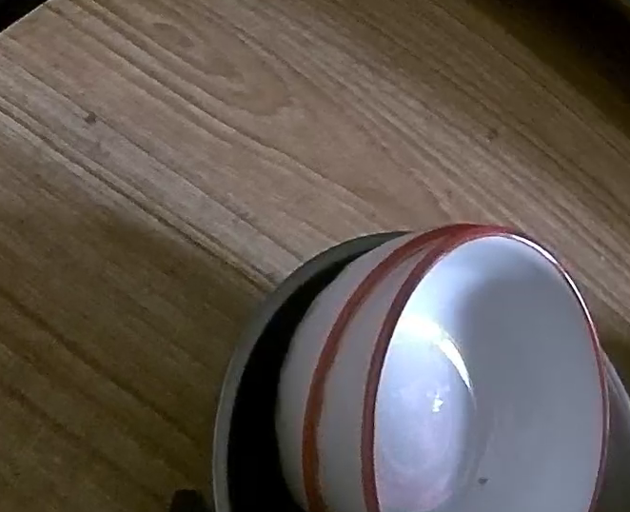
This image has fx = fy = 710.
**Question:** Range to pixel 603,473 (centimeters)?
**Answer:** 16.3 centimetres

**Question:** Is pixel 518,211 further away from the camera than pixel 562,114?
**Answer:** no

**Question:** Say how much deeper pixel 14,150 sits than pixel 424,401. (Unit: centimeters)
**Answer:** 3.1 centimetres

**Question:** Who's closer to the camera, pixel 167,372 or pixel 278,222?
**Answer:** pixel 167,372

